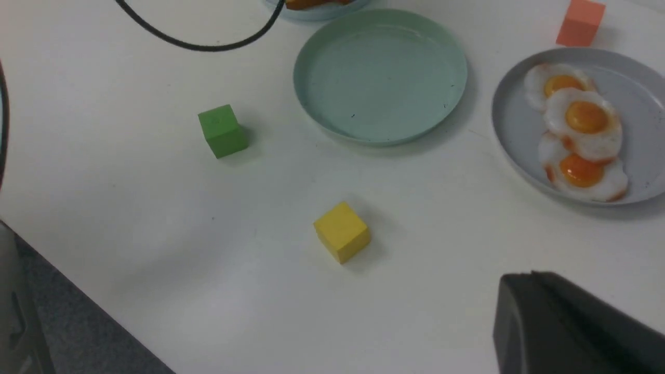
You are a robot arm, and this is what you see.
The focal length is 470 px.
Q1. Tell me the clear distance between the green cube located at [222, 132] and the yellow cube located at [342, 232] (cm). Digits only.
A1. 13.3

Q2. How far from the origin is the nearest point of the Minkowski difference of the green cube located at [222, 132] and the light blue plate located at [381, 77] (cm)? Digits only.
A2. 7.1

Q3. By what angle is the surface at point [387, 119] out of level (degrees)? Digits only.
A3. 1

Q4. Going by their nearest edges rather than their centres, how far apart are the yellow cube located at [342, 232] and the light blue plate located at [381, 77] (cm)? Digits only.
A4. 8.6

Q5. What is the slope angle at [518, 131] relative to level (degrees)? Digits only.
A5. 2

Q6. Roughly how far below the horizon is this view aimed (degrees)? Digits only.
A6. 60

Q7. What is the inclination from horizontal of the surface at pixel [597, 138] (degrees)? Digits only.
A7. 8

